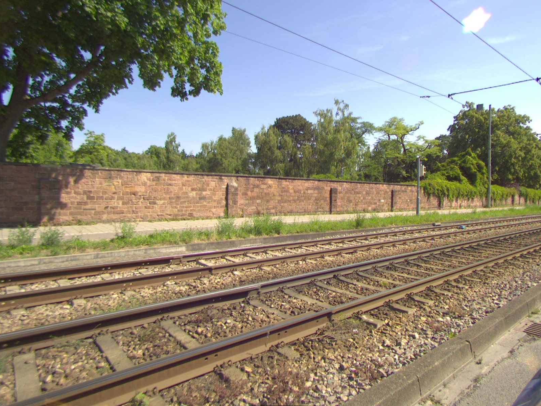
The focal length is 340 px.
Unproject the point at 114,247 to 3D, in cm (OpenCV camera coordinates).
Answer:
(-353, 98, 780)

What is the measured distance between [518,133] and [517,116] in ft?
32.4

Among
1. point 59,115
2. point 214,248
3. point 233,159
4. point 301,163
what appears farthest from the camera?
point 233,159

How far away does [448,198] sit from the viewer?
30.5 m

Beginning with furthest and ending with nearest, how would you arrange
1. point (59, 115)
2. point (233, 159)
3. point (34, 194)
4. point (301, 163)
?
point (233, 159) > point (301, 163) > point (59, 115) > point (34, 194)

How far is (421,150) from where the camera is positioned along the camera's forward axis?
4956 centimetres

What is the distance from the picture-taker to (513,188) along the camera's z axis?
147 feet

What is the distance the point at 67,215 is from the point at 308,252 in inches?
357

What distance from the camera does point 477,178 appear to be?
1376 inches

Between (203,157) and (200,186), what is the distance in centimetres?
5975

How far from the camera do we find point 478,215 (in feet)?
68.2

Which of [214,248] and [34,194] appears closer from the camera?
[214,248]

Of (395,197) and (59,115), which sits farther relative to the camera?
(395,197)

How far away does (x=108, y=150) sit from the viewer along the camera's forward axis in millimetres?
72306

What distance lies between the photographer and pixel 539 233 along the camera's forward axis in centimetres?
1393

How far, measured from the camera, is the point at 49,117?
16556mm

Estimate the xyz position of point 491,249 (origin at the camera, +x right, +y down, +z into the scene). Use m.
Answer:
(6.43, 1.29, 9.52)

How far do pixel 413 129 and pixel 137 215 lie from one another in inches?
1956

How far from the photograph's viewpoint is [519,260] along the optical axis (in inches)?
301

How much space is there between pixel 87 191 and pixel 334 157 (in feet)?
111

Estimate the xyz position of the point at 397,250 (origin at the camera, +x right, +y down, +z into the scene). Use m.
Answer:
(3.51, 1.25, 9.13)

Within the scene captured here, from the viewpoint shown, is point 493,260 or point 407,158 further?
point 407,158

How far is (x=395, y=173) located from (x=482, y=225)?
3888cm
